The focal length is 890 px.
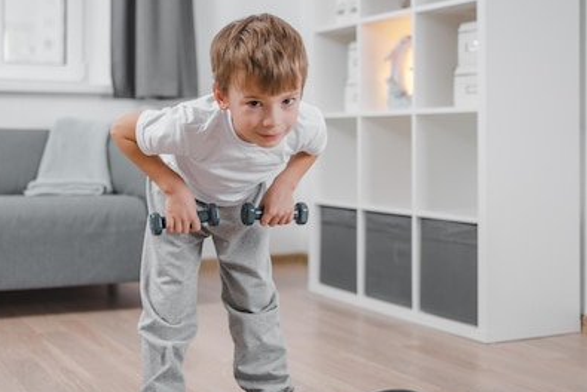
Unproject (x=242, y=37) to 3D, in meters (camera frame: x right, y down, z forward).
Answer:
(-0.08, -0.26, 1.49)

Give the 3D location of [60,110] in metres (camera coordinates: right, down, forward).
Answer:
(-1.06, -0.39, 3.99)

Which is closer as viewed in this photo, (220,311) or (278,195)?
(278,195)

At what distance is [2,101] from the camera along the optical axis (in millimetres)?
3870

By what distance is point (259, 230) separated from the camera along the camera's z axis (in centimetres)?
174

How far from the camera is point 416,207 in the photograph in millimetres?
3080

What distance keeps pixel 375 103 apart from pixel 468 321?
3.19 feet

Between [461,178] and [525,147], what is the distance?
1.33ft

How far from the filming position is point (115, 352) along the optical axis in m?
2.60

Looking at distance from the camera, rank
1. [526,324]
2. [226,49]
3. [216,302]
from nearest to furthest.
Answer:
[226,49], [526,324], [216,302]

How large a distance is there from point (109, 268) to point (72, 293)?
0.50 meters

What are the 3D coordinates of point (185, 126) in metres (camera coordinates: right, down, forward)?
(-0.19, -0.12, 1.56)

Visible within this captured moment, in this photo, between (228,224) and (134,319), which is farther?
(134,319)

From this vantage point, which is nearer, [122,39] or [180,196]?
[180,196]

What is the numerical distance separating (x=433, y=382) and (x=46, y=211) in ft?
5.06

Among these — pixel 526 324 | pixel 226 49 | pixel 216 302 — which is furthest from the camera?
pixel 216 302

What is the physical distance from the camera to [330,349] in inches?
105

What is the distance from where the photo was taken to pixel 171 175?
5.33 ft

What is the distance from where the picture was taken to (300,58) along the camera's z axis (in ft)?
4.89

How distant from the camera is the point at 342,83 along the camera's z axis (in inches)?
146

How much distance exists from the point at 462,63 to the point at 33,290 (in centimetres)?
196

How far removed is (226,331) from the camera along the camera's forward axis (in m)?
2.93

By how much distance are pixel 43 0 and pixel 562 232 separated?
249 cm
